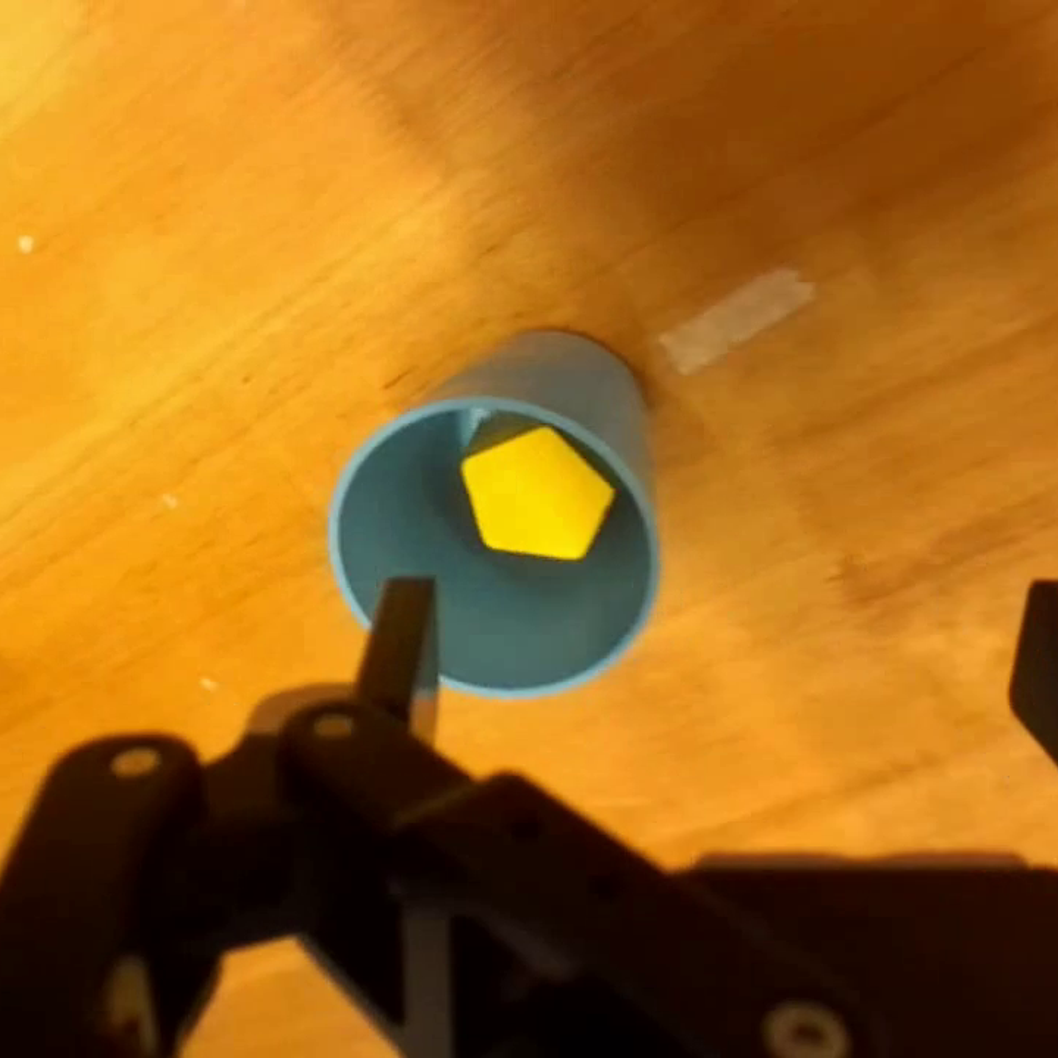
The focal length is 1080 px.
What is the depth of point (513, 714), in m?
0.405
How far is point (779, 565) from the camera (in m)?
0.357
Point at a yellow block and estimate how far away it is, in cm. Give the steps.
Pixel: (542, 494)
Edges: (516, 435), (565, 558)
Apparent size = √((565 - 516)² + (558 - 435)²) = 132 px
Real size ≈ 3.6 cm
Distance = focal length · real size / apparent size = 1080 · 3.6 / 132 = 29.5 cm
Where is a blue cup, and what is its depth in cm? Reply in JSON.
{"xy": [535, 614], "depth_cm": 28.9}
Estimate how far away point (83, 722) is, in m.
0.440
